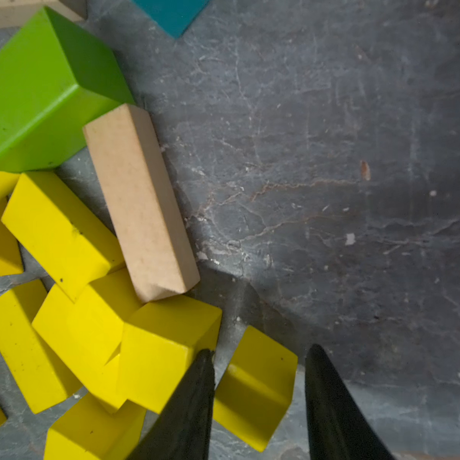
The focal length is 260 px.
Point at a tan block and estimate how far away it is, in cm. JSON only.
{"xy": [142, 203], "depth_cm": 10.7}
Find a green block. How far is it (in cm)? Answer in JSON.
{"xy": [30, 96], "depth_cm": 9.4}
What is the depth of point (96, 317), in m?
0.108
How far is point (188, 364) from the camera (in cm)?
9.4
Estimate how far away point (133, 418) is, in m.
0.129
